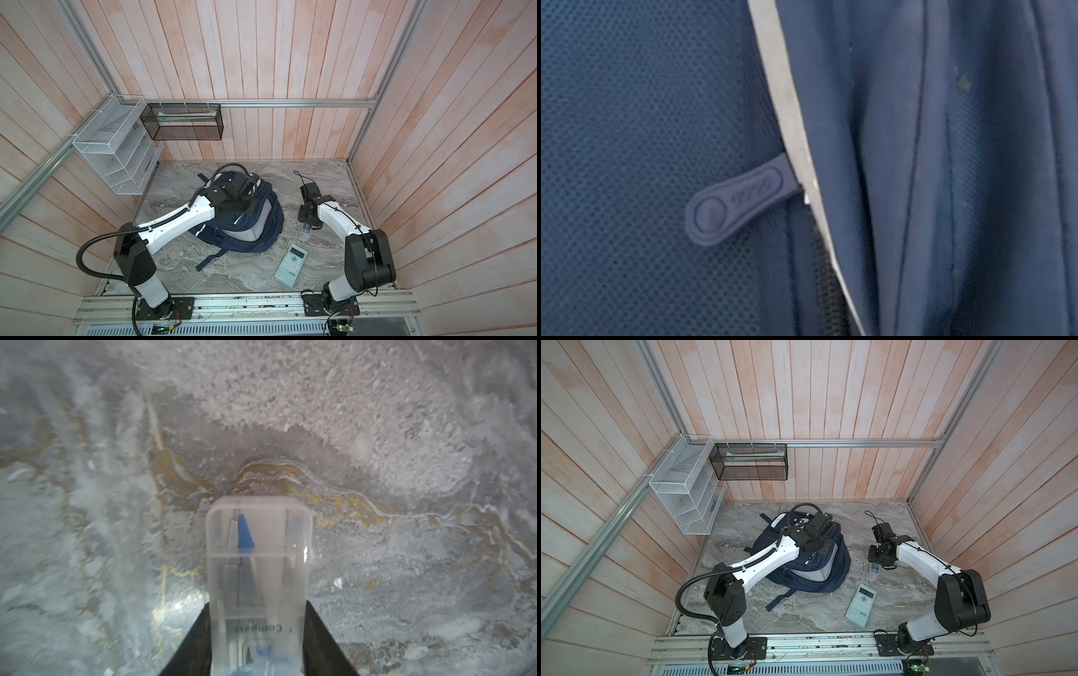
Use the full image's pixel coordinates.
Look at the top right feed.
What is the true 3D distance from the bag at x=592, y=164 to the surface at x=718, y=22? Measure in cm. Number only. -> 5.0
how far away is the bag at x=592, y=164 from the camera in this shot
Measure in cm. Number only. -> 12.0
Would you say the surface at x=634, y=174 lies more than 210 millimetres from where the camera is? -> No.
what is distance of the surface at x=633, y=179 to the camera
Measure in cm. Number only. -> 11.6
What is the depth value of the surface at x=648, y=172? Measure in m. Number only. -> 0.115
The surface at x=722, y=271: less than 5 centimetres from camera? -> No.
